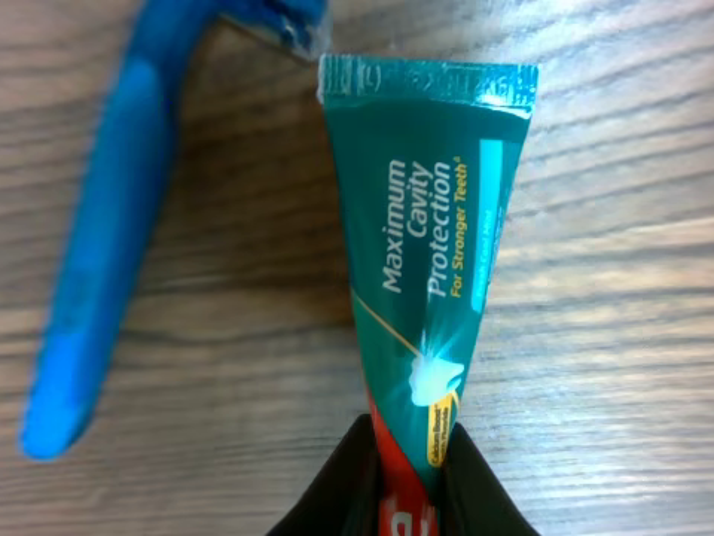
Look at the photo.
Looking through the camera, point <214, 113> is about 99 millimetres away.
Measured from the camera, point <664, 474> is 115 millimetres away.
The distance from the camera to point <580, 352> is 107 millimetres.
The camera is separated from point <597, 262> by 100 millimetres.
